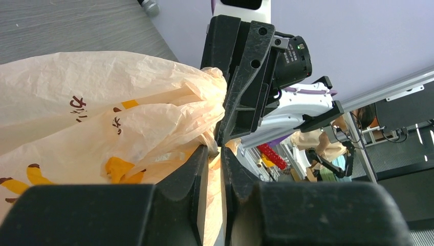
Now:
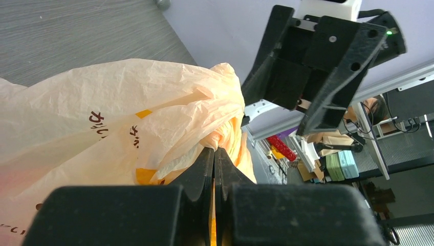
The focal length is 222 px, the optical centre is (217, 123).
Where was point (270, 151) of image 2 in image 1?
[261, 160]
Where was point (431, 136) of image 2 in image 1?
[422, 143]
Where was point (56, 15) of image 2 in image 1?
[34, 22]
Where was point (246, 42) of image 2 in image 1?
hidden
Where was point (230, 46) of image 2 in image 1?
hidden
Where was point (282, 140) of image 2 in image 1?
[273, 148]
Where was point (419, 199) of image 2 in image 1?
[410, 205]
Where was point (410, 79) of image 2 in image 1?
[397, 90]
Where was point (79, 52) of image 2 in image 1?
hidden
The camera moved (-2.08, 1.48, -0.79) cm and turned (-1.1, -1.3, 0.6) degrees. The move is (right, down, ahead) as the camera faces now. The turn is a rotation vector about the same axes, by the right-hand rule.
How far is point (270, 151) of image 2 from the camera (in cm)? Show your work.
In image 1: (261, 160)
Lens distortion: small
With the camera's turn undone = (261, 160) rotated by (1.1, 1.3, -0.6) degrees = (266, 155)
Shift in x = 266 - 270 = -4 px, too small to triangulate
Depth by eye ≈ 95.6 cm
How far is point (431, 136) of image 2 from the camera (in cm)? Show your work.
In image 1: (422, 143)
Lens distortion: small
With the camera's turn undone = (422, 143) rotated by (1.1, 1.3, -0.6) degrees = (431, 137)
Shift in y = 137 - 136 = 1 px, too small to triangulate
Depth by eye ≈ 390.0 cm
